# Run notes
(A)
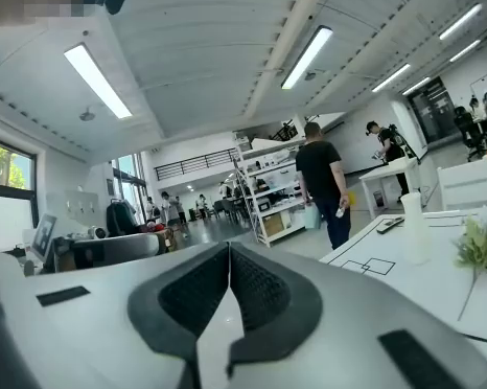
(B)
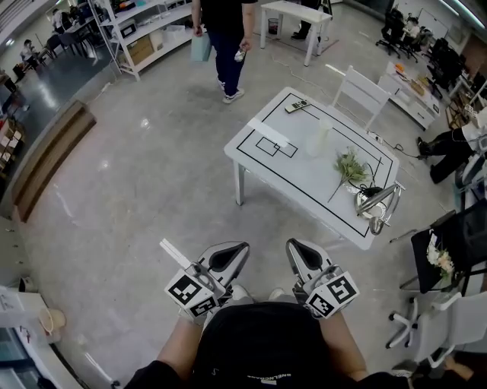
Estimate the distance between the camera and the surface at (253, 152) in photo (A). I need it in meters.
3.09
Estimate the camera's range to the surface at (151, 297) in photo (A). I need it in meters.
0.07
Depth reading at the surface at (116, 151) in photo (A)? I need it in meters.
2.70
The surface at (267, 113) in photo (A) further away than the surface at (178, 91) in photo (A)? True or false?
true
